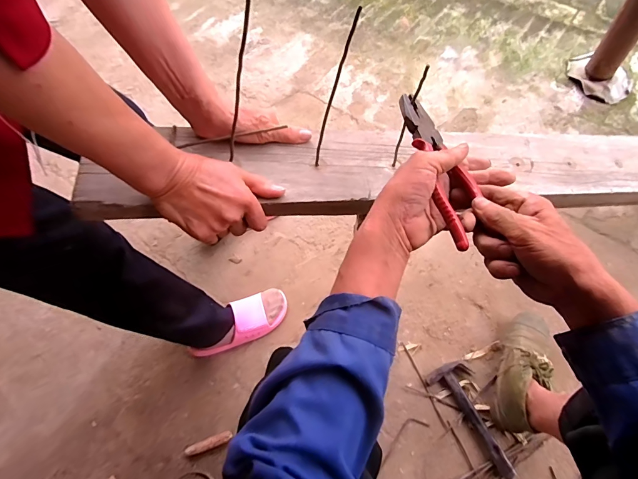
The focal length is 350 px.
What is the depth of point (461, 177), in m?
0.36
